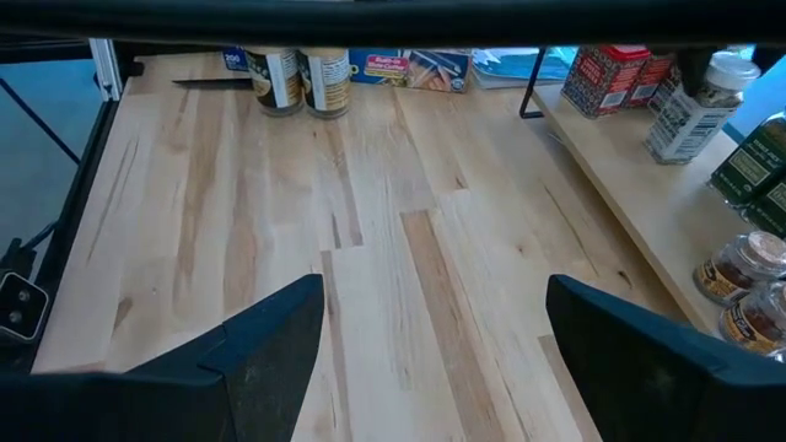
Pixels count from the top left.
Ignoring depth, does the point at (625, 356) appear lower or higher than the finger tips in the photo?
Lower.
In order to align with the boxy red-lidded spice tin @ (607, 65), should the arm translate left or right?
Right.
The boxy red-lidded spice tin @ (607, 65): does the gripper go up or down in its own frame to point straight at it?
Up.
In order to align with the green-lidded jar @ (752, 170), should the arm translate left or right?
Right.
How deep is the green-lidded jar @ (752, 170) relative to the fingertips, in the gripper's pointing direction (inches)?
Approximately 10.6 in.
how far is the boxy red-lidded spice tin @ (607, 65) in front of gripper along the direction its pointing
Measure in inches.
Approximately 14.6 in.
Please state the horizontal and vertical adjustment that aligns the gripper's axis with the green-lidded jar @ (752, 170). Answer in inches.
12.6 in to the right, then 1.1 in down.
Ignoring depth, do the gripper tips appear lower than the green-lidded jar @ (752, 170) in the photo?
Yes.
